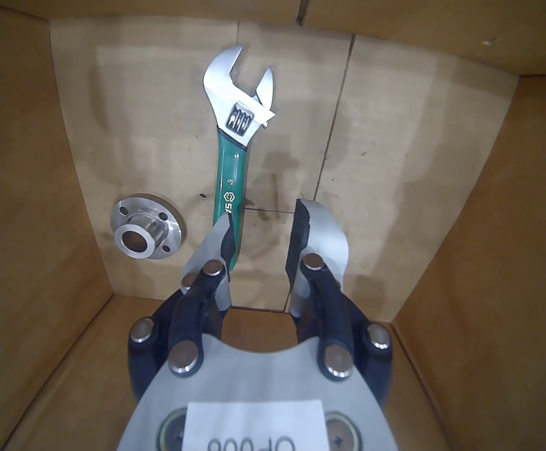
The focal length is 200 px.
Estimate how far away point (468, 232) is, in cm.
13.8
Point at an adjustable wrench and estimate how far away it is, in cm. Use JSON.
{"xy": [232, 170], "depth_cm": 13.3}
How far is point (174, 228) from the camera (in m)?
0.156
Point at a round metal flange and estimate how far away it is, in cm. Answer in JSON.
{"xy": [146, 233], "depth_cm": 14.3}
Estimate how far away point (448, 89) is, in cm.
11.0
